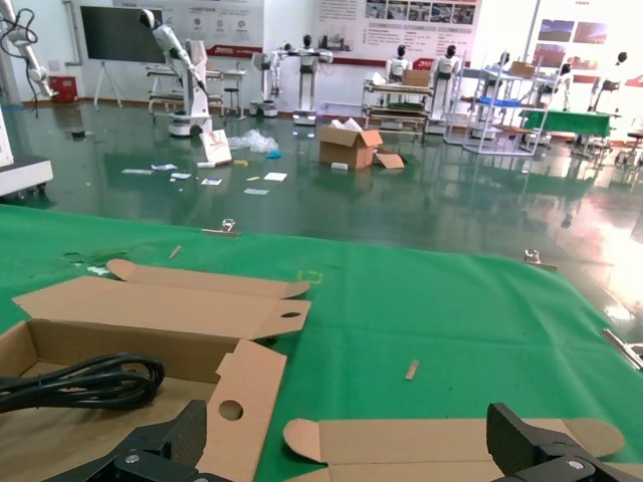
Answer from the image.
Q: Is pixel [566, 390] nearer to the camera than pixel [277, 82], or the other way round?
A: Pixel [566, 390].
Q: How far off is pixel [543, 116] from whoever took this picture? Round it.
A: Around 448 cm.
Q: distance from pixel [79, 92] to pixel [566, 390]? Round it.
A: Around 710 cm.
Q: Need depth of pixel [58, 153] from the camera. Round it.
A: Around 384 cm.
